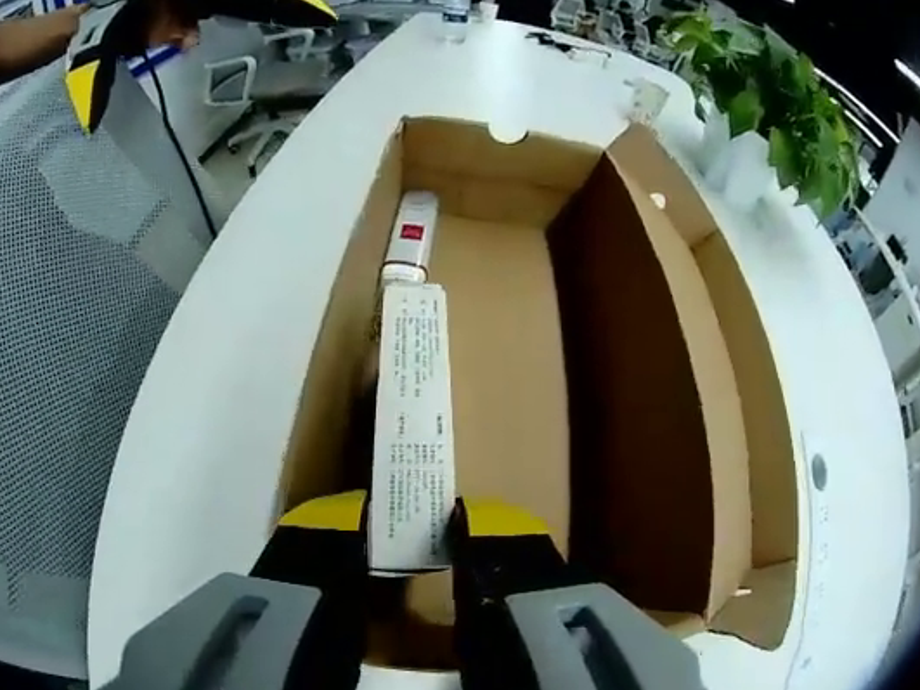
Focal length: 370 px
Operator: Can you estimate how wide the long white printed packet seen at column 413, row 416 actually is in centimetres?
Robot: 2.5 cm
Operator: Which is at less depth: the red label seen at column 413, row 234 or the long white printed packet seen at column 413, row 416?
Robot: The long white printed packet
